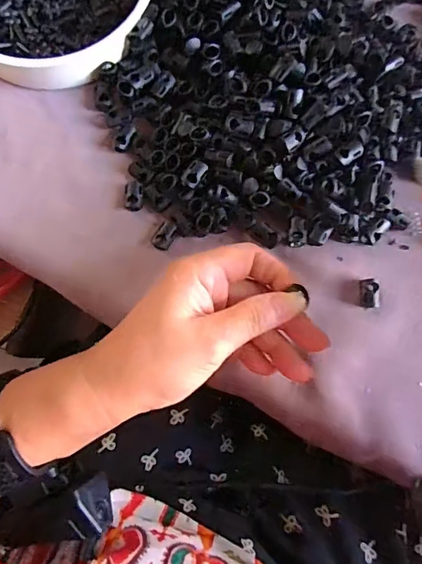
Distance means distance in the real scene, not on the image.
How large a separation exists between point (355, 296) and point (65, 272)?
20.5 cm

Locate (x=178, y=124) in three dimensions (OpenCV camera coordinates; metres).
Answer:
(-0.024, -0.113, 0.313)

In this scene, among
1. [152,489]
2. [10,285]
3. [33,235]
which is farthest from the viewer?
[10,285]

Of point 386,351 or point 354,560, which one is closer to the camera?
point 386,351

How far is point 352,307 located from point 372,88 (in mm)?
164

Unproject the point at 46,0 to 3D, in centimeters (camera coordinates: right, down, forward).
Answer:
(-12.6, -21.6, 31.9)

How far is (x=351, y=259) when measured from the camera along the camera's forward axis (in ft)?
1.083

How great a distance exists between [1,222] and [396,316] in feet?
0.933

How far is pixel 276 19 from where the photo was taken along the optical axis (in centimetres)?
32.4

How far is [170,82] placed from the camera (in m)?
0.319

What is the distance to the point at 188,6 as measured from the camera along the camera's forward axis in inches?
12.33

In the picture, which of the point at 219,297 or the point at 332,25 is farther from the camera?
the point at 332,25

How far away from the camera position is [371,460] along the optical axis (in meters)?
0.323

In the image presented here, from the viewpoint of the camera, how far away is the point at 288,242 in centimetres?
32.3

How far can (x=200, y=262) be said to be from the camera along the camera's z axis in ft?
0.825

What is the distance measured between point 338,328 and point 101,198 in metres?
0.190

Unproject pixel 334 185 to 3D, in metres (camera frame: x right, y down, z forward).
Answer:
(0.083, -0.068, 0.317)

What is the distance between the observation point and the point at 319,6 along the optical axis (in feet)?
1.081

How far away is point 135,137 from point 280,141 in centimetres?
10.4

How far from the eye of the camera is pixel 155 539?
11.62 inches

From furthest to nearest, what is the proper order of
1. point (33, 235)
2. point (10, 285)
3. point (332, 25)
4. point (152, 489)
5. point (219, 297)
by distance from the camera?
1. point (10, 285)
2. point (152, 489)
3. point (332, 25)
4. point (33, 235)
5. point (219, 297)

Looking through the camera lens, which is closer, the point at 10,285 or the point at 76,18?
the point at 76,18

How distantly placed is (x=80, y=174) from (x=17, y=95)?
8.2cm
